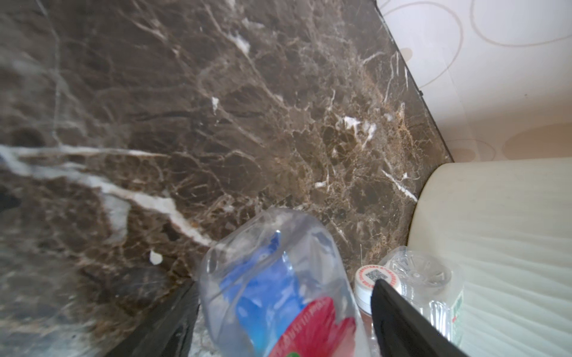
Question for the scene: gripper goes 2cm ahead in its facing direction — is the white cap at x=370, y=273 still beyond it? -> Yes
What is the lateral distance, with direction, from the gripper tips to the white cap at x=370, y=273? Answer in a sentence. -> The lateral move that lines the hand up with the white cap at x=370, y=273 is 65mm right.
